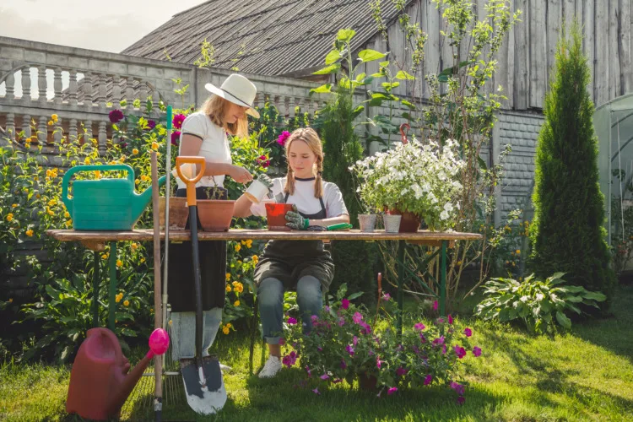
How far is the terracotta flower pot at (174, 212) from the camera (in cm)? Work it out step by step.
Endpoints: (173, 196), (173, 229)
Real size ≈ 15.4 cm
Size in pixels = 229 - 196 = 33 px
Focal length ≈ 650 px
Distance from the camera = focal length · real size / size in pixels = 650 · 15.4 / 33 = 303.3 cm
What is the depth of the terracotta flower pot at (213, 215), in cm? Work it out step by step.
Endpoints: (197, 215), (233, 215)
Real size ≈ 17.1 cm
Size in pixels = 233 - 197 = 36 px
Distance from the camera = focal length · real size / size in pixels = 650 · 17.1 / 36 = 308.8 cm
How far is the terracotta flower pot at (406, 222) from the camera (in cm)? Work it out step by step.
Endpoints: (385, 213), (420, 222)
Real size ≈ 21.0 cm
Size in pixels = √((420 - 385)² + (222 - 213)²) = 36 px
Distance from the camera = focal length · real size / size in pixels = 650 · 21.0 / 36 = 379.2 cm
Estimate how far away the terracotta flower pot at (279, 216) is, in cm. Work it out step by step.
Endpoints: (278, 203), (278, 230)
Real size ≈ 14.5 cm
Size in pixels = 230 - 203 = 27 px
Distance from the camera = focal length · real size / size in pixels = 650 · 14.5 / 27 = 349.1 cm
